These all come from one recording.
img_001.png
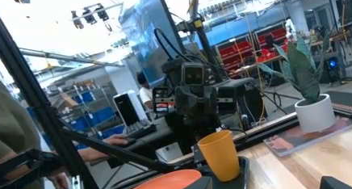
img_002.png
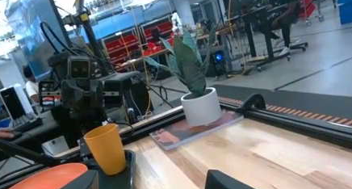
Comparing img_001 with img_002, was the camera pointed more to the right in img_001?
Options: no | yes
no
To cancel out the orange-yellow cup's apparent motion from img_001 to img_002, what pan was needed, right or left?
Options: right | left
left
